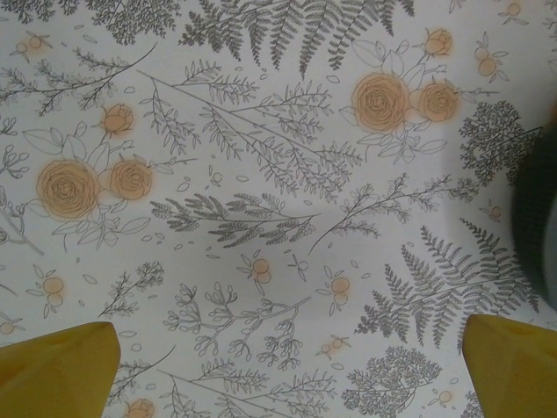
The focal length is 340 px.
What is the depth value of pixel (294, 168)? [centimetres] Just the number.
23
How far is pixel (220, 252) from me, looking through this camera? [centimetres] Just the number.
23
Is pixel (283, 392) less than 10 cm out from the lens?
no
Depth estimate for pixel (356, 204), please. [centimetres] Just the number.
24
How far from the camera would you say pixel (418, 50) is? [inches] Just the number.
9
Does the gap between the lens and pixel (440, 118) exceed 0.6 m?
no
